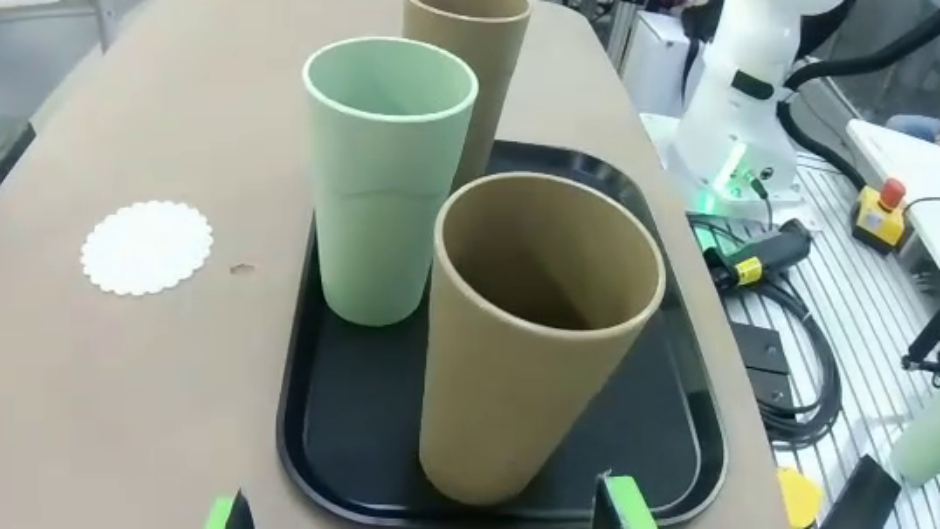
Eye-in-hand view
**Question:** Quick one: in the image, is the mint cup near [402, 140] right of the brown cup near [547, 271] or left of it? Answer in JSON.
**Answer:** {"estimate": "left"}

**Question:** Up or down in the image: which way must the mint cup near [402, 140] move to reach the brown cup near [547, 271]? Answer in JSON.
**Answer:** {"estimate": "down"}

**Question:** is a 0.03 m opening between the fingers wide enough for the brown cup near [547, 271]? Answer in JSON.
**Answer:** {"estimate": false}

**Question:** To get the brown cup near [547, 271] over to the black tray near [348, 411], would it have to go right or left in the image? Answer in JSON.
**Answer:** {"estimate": "left"}

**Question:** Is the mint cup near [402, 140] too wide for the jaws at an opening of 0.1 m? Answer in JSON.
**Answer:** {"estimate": false}

